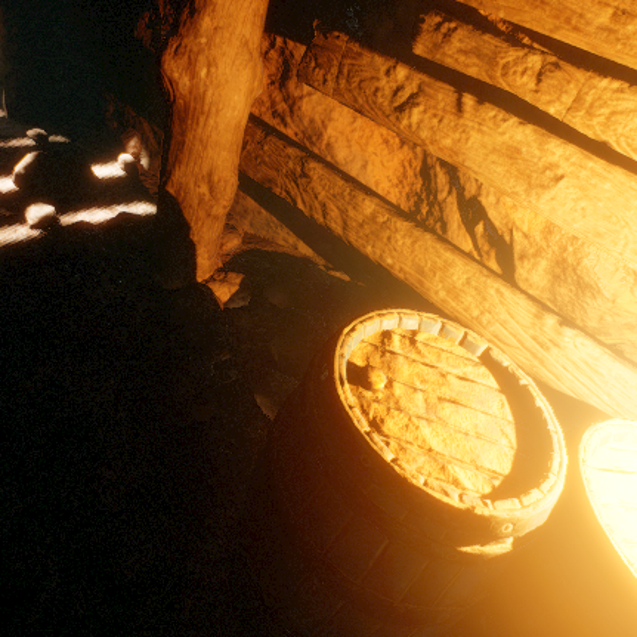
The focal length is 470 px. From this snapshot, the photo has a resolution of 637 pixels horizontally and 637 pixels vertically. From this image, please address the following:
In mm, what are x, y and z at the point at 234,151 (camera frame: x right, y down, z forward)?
(-395, -791, 2156)

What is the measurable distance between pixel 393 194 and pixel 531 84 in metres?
1.20

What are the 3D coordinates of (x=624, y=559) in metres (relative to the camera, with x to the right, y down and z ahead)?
(0.59, 0.46, 0.97)

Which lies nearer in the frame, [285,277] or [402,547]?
[402,547]

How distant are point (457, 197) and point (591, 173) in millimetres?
846

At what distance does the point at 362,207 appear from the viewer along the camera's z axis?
6.52 ft

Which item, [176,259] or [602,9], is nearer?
[602,9]

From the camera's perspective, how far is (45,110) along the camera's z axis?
3247mm

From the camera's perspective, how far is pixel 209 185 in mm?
2186

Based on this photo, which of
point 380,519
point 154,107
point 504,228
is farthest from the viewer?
point 154,107

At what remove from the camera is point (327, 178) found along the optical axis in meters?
2.04

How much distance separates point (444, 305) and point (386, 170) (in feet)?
3.35

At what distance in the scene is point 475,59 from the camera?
60.1 inches

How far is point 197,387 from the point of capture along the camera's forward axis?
194cm

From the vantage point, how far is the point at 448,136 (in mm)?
1673

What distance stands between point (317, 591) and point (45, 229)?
2380mm

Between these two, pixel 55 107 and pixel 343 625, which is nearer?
pixel 343 625

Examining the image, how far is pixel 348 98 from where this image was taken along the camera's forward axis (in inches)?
73.1

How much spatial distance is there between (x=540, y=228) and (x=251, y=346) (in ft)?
4.89

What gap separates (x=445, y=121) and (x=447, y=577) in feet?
4.62

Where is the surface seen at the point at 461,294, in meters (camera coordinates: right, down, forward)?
(0.56, -0.10, 1.86)

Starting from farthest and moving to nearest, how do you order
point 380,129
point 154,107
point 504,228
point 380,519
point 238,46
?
point 154,107 > point 380,129 > point 504,228 > point 238,46 > point 380,519

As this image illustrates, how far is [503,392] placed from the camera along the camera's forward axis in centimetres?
128
